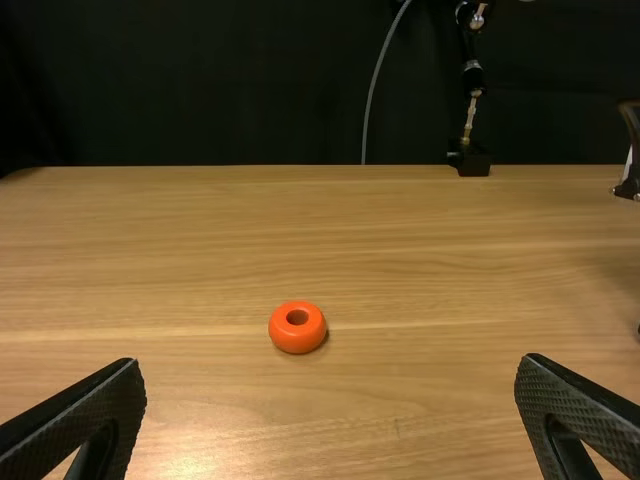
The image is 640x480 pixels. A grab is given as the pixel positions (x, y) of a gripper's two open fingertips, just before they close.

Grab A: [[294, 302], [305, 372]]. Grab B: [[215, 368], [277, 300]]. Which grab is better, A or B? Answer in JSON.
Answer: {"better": "A", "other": "misses"}

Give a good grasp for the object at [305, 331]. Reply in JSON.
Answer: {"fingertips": [[255, 335], [338, 332]]}

